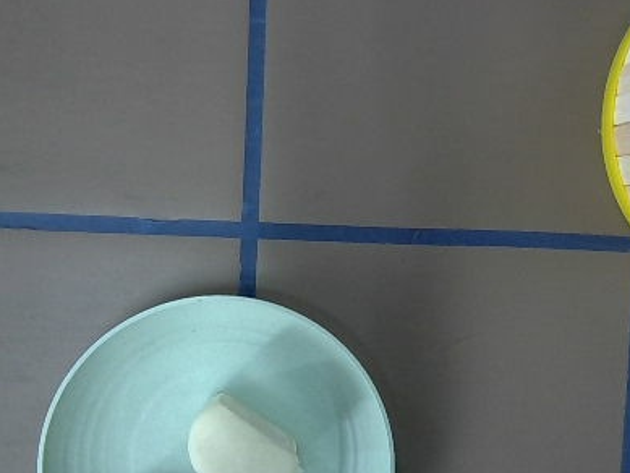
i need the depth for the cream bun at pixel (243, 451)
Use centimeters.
41.4 cm
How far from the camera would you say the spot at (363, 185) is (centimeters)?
45.1 cm
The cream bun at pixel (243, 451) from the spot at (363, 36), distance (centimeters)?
24.9 cm
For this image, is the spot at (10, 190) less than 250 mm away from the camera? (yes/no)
No
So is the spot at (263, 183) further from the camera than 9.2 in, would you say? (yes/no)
Yes
